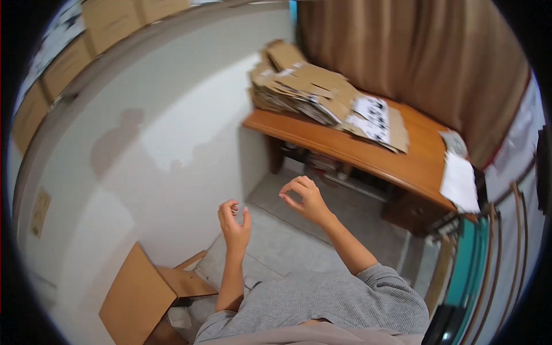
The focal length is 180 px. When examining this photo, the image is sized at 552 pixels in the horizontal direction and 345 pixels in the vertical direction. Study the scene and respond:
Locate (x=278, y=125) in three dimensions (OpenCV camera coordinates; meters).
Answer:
(-0.010, -0.271, 1.037)

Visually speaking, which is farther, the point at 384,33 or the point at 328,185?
the point at 328,185

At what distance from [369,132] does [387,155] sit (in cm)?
15.6

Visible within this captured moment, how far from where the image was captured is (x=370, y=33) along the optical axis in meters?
0.758

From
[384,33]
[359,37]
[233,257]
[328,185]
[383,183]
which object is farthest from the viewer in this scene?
[328,185]

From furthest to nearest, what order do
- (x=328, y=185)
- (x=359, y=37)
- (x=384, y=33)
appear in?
(x=328, y=185) → (x=359, y=37) → (x=384, y=33)

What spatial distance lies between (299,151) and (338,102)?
661 millimetres

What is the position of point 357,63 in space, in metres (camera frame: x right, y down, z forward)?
(0.547, -0.759, 0.998)

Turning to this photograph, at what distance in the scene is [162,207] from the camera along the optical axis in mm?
758

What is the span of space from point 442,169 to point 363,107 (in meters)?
0.629

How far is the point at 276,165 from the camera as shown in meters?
1.620

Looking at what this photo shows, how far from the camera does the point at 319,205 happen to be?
369 mm

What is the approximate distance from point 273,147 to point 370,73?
0.987 m

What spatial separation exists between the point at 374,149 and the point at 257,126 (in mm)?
680

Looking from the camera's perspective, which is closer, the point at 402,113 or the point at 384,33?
the point at 384,33

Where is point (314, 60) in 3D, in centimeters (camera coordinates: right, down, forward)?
(26.8, -86.1, 118.2)

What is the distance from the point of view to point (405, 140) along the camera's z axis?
804 millimetres

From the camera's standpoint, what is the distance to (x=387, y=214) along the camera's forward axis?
125.0 cm

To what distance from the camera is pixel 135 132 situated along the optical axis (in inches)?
20.96

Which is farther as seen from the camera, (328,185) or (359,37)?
(328,185)

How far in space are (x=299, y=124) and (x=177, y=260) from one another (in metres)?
1.217

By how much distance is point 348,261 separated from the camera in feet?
1.223

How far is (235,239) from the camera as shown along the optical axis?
355mm
